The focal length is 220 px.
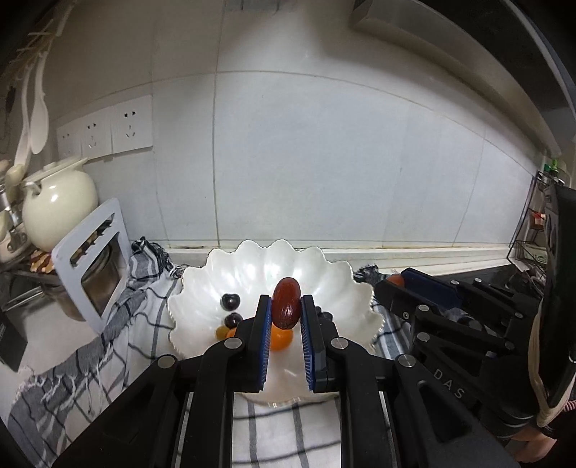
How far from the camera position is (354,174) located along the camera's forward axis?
36.2cm

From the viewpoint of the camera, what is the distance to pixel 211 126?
29.4 centimetres

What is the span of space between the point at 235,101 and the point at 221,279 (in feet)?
0.92

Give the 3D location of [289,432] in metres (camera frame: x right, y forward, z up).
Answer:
(0.005, 0.183, -0.213)

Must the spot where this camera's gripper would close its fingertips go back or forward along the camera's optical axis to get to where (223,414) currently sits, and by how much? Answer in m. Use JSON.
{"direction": "back", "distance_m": 0.087}

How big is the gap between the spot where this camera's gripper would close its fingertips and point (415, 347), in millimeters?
79

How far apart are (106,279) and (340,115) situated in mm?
482

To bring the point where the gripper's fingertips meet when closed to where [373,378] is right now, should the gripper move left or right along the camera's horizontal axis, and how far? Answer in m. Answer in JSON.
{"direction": "right", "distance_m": 0.027}

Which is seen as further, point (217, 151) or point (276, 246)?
point (276, 246)

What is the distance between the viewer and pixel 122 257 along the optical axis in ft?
1.09

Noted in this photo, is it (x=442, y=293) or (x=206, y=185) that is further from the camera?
(x=206, y=185)

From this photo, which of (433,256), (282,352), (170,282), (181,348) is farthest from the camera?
(433,256)

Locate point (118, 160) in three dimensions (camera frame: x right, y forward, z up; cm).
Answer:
(-29.7, 29.0, 14.9)

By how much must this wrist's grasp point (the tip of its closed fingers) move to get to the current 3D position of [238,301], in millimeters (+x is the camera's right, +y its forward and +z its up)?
(-72, 198, -54)

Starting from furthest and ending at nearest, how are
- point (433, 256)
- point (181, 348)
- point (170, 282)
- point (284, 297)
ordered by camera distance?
point (433, 256) > point (170, 282) > point (181, 348) > point (284, 297)

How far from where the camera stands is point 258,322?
3.72 inches

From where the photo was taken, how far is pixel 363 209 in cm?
40.1

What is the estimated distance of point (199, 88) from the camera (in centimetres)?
25.7

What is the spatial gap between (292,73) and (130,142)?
0.935ft

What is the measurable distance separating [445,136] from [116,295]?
0.69 meters

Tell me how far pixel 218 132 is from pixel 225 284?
0.800ft

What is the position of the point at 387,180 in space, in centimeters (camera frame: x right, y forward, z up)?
(19.3, 37.2, 11.9)

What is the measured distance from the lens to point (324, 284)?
0.37 metres

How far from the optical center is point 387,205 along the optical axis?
0.40 m

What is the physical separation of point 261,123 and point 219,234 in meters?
0.21

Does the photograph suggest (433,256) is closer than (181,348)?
No

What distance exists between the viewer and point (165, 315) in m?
0.31
